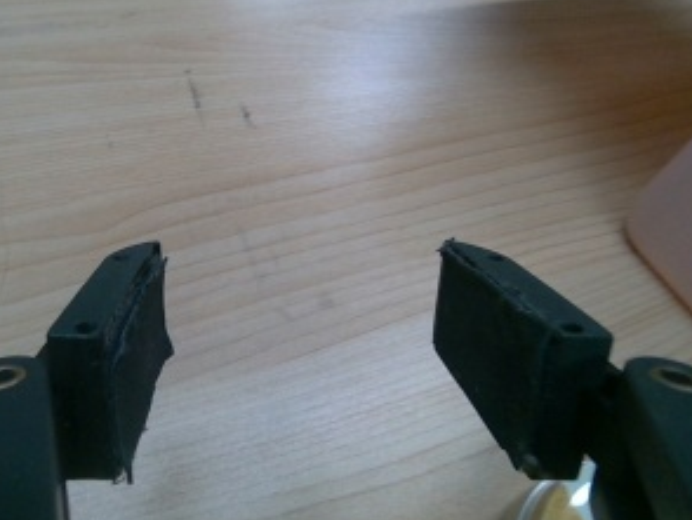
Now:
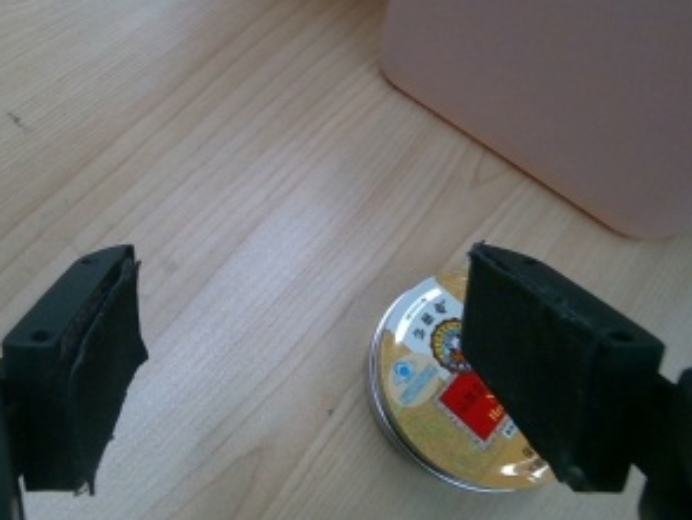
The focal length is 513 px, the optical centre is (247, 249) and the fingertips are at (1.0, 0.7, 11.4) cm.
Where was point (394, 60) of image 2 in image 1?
[648, 219]
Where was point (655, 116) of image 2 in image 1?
out of view
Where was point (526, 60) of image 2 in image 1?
out of view
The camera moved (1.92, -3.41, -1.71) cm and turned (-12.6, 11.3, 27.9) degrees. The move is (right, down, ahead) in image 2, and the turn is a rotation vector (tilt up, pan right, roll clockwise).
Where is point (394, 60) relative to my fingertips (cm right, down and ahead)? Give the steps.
In image 1: (648, 219)
Lens distortion: small
With the camera's turn undone = (648, 219) rotated by (12.6, -11.3, -27.9) degrees = (449, -39)
Parallax in y = -39 − 60 = -99 px
Pixels from centre = -39 − 249 = -288 px
Depth = (focal length × move down − pixels from centre × move ahead) / parallax = (513 × (-3.41) − (-288) × (-1.71)) / (-99) = (-1749.33 − 492.48) / (-99) = -2241.81 / (-99) = 22.6 cm
Right of the camera = (x − centre x) × depth / focal length = (394 − 247) × 22.6 / 513 = 6.5 cm
Down from the camera = (y − centre y) × depth / focal length = (60 − 249) × 22.6 / 513 = -8.3 cm
From the fingertips = (right, down, depth) − fingertips = (6.5, -8.3, 22.6) − (1.0, 0.7, 11.4) = (5.5, -9.0, 11.2) cm
Is that point where the fingertips would close? no
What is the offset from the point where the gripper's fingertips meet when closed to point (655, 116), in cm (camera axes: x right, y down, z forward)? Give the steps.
In image 1: out of view, so can't triangulate
Estimated depth ≈ 16.5 cm
Right of the camera ≈ 13.3 cm
Down from the camera ≈ -4.4 cm
From the fingertips = (right, down, depth) − fingertips = (13.3, -4.4, 16.5) − (1.0, 0.7, 11.4) = (12.3, -5.1, 5.1) cm
Is that point where the fingertips would close? no
